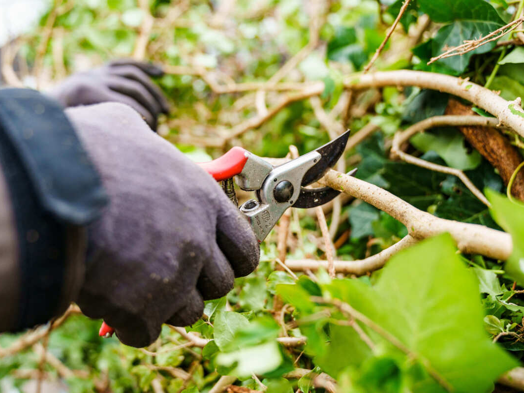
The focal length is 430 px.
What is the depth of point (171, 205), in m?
0.24
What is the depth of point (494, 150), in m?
0.37
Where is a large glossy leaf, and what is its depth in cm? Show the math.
Position in the image: (430, 316)
Endpoints: (386, 266), (490, 387)
Apparent size = √((490 - 386)² + (387 - 266)²) = 160 px
Actual size ≈ 7.2 cm
Distance from the camera = focal length · actual size / apparent size = 430 · 7.2 / 160 = 19.4 cm
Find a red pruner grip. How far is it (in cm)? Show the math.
Position in the image: (227, 164)
Endpoints: (207, 172), (248, 153)
Apparent size = √((248 - 207)² + (172 - 153)²) = 45 px
Actual size ≈ 3.1 cm
Distance from the camera = focal length · actual size / apparent size = 430 · 3.1 / 45 = 29.6 cm
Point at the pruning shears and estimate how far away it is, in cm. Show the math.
Position in the image: (272, 185)
Endpoints: (98, 331), (348, 136)
Apparent size = √((348 - 98)² + (331 - 136)²) = 317 px
Actual size ≈ 22.7 cm
Distance from the camera = focal length · actual size / apparent size = 430 · 22.7 / 317 = 30.8 cm
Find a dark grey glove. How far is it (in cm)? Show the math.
Position in the image: (154, 229)
Endpoints: (121, 105), (181, 324)
Apparent size = √((181 - 121)² + (324 - 105)²) = 227 px
Actual size ≈ 12.9 cm
Distance from the camera = focal length · actual size / apparent size = 430 · 12.9 / 227 = 24.4 cm
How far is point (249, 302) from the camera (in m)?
0.37
